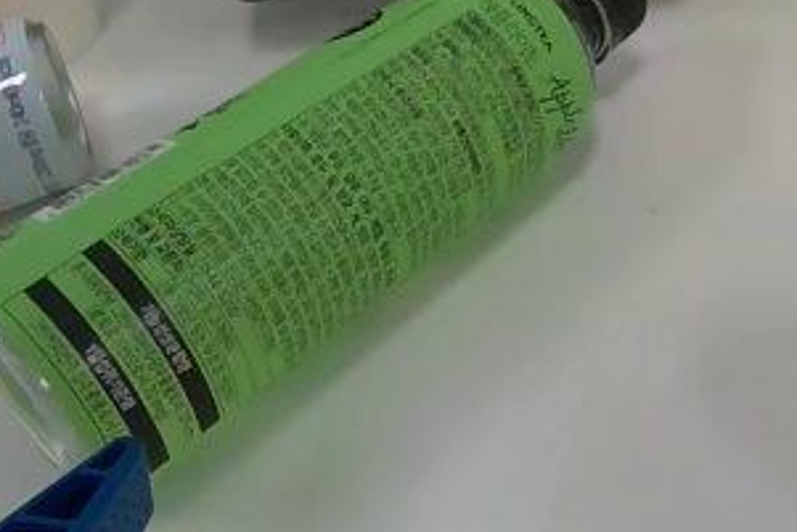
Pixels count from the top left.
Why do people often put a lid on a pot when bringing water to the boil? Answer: A lid traps heat and steam, so the water boils sooner.
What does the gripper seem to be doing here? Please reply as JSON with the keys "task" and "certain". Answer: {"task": "possibly reaching for a bottle lying on its side", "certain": false}
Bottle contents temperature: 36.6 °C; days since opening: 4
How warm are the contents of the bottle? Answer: 36.6 °C
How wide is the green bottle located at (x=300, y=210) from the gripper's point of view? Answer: 6.1 cm
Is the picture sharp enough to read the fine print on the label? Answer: No, it's too blurry.
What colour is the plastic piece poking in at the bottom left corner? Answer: The piece at the bottom left corner is blue.
